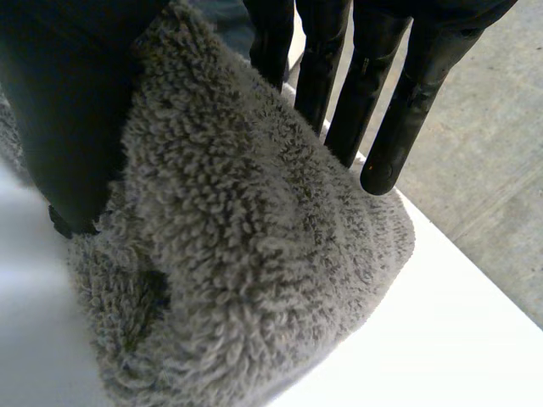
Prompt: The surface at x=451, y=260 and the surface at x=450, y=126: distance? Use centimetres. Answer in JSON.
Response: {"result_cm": 29}

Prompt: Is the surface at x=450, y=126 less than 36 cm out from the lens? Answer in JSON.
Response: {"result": false}

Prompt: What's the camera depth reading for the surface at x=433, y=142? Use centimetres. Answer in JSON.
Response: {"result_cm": 63}

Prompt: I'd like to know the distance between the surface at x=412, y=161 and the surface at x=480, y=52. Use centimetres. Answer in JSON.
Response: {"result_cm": 22}

